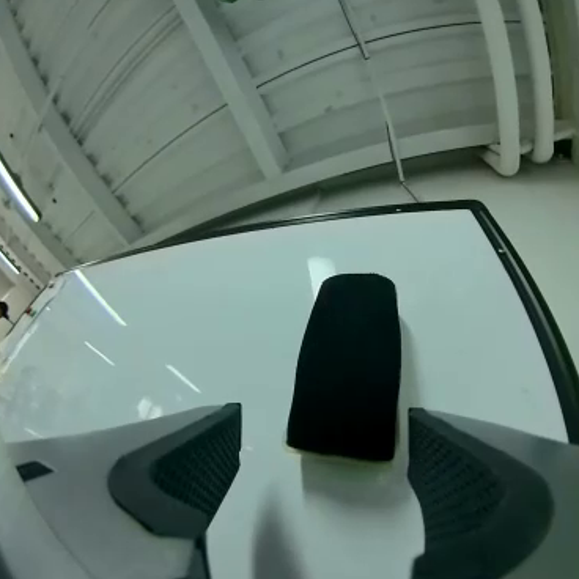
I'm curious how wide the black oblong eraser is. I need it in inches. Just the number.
2.2
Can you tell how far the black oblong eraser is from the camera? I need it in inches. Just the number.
5.0
